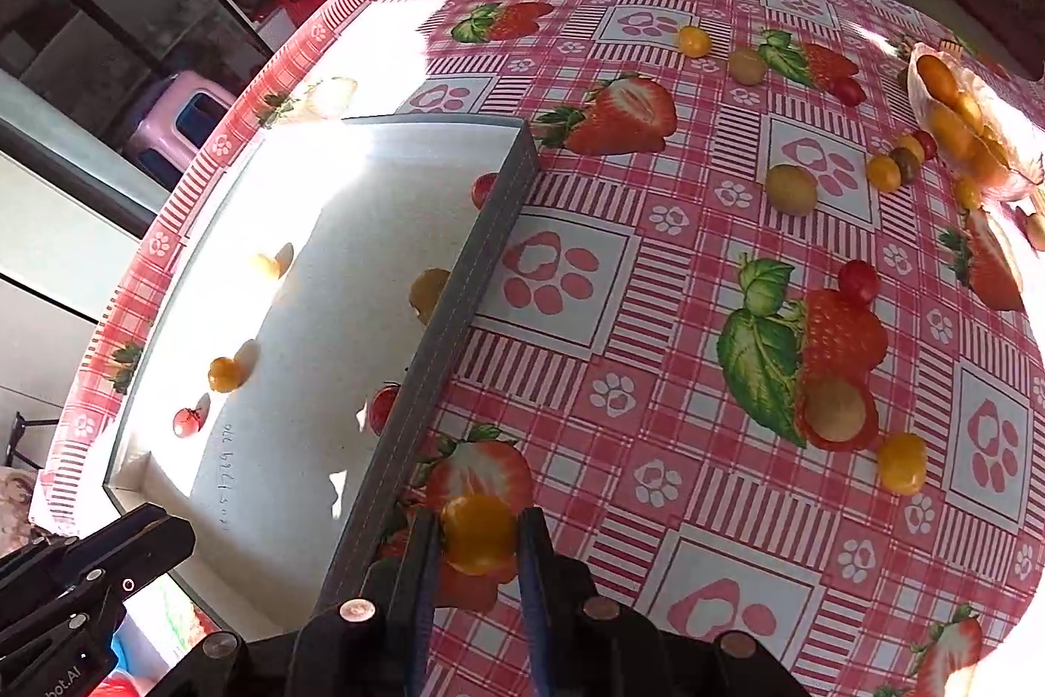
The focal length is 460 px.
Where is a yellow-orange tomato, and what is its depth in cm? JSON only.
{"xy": [476, 523], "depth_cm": 11.5}
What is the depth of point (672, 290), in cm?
18.7
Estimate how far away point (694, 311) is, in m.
0.181
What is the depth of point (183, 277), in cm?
26.1
